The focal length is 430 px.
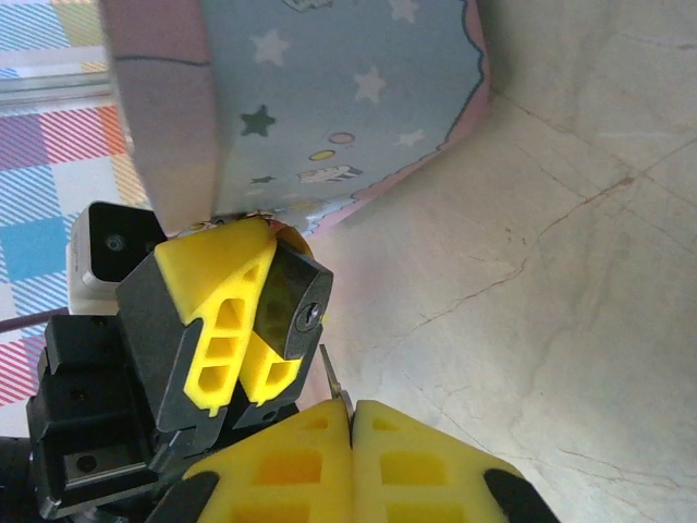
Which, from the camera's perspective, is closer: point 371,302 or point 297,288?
point 297,288

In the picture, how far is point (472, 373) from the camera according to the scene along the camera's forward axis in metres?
0.147

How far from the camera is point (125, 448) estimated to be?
5.78 inches

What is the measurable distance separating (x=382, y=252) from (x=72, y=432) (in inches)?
5.26

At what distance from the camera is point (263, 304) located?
5.42 inches

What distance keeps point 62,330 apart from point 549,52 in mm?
176

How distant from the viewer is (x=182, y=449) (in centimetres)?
14.1

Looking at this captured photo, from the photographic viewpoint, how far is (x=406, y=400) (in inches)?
8.15

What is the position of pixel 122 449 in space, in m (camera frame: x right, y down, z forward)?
(-0.076, 0.064, 0.146)

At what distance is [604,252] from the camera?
89 millimetres

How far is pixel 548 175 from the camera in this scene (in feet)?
0.322

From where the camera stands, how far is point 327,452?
0.227ft

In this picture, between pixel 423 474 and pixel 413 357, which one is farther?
pixel 413 357

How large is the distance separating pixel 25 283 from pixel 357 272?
64.5cm

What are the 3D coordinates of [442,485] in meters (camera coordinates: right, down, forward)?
(0.014, 0.032, 0.061)

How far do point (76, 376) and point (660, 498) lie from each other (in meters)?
0.173

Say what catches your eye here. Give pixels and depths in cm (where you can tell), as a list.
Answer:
- padlock (294,293): 13.1 cm
- key (330,376)
- blue tin (349,99): 8.6 cm

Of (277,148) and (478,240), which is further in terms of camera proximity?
(478,240)
